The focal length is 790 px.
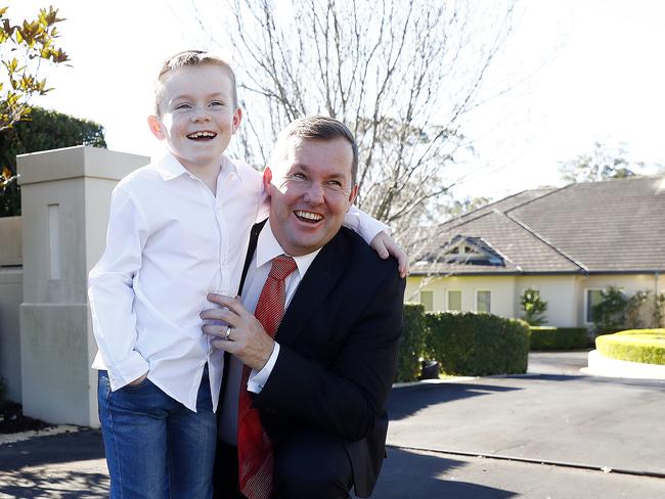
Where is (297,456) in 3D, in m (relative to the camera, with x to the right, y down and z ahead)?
(-0.13, 0.77, 2.93)

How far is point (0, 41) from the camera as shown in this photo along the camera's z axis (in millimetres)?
6000

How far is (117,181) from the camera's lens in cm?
739

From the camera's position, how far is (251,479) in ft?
9.70

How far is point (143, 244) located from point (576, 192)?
3543 cm

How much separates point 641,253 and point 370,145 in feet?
71.5

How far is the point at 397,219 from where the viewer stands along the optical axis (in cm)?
1227

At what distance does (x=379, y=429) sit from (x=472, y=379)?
10.5 m

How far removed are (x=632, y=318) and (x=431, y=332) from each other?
15724 millimetres

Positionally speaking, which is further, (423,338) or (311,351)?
(423,338)

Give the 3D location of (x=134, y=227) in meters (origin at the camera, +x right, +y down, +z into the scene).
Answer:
(-0.70, -0.08, 2.80)

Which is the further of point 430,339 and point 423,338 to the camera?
point 430,339

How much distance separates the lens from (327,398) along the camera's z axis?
282 cm

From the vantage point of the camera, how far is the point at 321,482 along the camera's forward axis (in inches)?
113

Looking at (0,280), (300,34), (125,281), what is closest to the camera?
(125,281)

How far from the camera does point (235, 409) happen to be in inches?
122

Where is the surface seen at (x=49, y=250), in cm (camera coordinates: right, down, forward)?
(-269, 0, 752)

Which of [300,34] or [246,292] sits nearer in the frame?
[246,292]

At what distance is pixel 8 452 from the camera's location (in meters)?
6.25

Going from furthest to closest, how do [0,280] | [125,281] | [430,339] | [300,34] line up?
[430,339], [300,34], [0,280], [125,281]

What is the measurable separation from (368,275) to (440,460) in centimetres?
362

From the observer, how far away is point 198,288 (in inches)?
111

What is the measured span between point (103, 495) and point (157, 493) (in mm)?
2465
